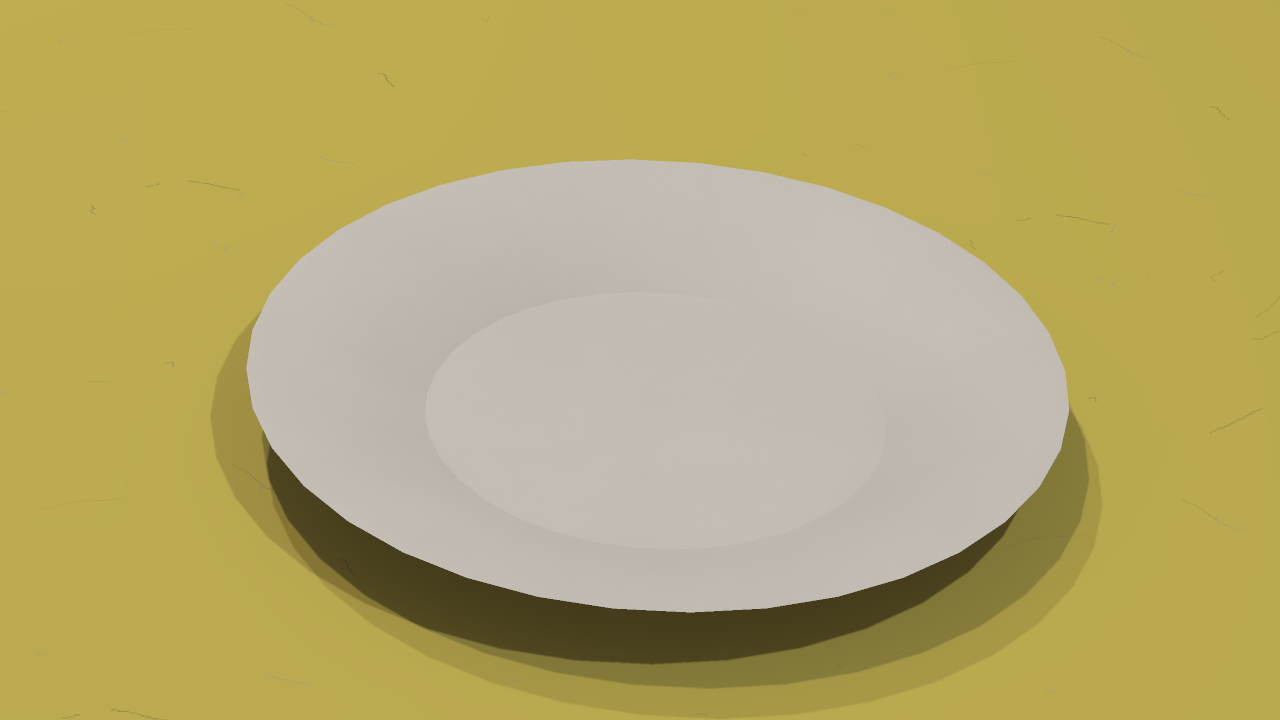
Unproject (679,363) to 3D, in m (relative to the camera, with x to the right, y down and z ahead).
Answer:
(0.009, 0.001, 1.024)

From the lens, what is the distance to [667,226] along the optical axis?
1.058 meters

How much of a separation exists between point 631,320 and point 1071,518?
0.112 metres

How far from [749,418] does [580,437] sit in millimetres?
37

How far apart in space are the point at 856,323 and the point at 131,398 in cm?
15.8

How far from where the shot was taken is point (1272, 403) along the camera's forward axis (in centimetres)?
103.0

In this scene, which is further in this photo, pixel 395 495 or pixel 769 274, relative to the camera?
pixel 769 274

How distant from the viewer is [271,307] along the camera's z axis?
3.325 ft

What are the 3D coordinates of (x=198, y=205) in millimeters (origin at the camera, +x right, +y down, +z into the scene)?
(-100, -35, 1077)

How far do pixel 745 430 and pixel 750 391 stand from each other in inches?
0.59

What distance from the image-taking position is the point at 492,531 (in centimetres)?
95.7

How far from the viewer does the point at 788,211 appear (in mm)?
1061

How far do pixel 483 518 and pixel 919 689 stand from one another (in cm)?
9.6

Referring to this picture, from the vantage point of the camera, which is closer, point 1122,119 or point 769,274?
point 769,274

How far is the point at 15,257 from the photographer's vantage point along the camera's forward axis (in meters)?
1.055

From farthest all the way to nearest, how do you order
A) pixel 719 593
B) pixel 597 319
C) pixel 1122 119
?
pixel 1122 119, pixel 597 319, pixel 719 593

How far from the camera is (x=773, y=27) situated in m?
1.160

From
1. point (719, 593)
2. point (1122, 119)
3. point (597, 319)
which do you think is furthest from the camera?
point (1122, 119)

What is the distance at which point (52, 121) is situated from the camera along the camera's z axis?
1.105 metres

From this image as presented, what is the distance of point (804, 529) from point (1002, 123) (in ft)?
0.610

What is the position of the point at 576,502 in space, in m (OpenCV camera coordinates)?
(-0.013, 0.029, 0.978)

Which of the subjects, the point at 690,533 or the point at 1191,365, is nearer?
the point at 690,533

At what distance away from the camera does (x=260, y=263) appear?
1.057 metres
